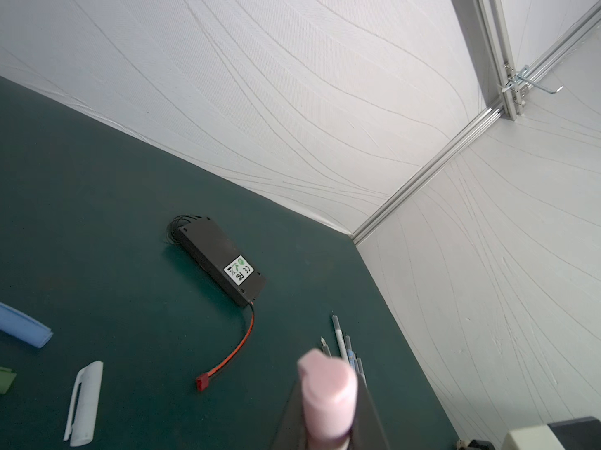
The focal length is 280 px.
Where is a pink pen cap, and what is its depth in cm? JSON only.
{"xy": [327, 411], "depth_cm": 6.6}
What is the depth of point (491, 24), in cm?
55.4
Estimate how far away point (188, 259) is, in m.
0.397
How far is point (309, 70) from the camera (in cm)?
52.1
